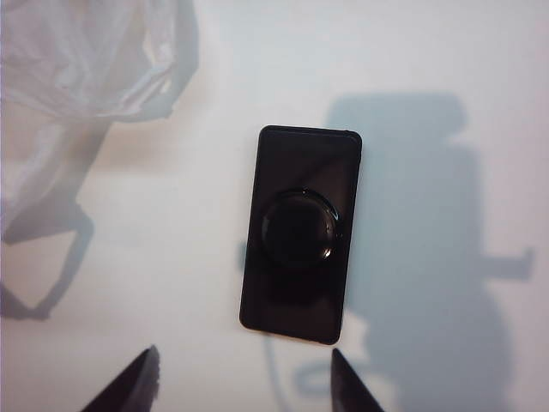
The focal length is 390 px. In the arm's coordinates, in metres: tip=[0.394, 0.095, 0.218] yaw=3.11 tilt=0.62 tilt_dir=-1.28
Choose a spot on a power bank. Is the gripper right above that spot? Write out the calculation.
Power bank: at (300, 233)
Where the gripper would land: (323, 269)
Offset right in the picture ≈ -0.015 m
Offset up in the picture ≈ 0.024 m
Picture right, in the arm's axes = (cos(yaw), sin(yaw)) = (cos(3.11), sin(3.11)) = (-1.000, 0.032)
Picture up, in the arm's axes = (-sin(yaw), cos(yaw)) = (-0.032, -1.000)
Move = offset right · picture right + offset up · picture up = -0.015 · (-1.000, 0.032) + 0.024 · (-0.032, -1.000) = (0.014, -0.024) m
New position = tip + move = (0.394, 0.095) + (0.014, -0.024) = (0.408, 0.071) m
Length of the move = √(0.014² + (-0.024)²) = 0.028 m
Lined up (within 0.02 m)? 0.028 ≥ 0.02, so no
